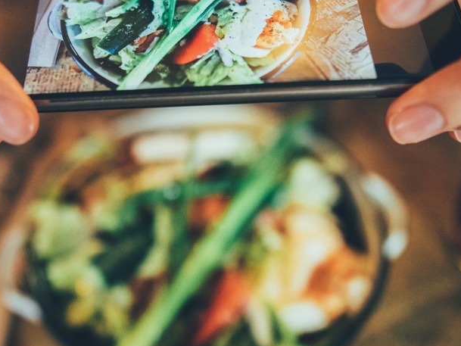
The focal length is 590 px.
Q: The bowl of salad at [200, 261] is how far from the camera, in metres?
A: 0.320 metres
